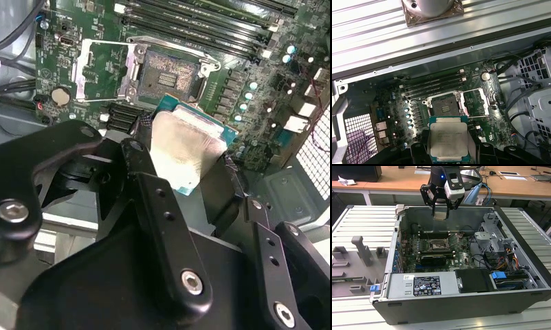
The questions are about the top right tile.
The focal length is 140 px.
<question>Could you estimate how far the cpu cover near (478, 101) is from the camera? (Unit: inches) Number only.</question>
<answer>12.9</answer>
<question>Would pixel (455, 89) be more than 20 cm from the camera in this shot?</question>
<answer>yes</answer>
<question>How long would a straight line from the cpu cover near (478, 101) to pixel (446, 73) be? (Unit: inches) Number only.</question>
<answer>4.1</answer>
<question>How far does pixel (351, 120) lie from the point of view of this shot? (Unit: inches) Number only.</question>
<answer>9.3</answer>
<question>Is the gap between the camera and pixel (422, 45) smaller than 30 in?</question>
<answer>yes</answer>
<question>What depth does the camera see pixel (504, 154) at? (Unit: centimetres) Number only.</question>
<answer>10.5</answer>
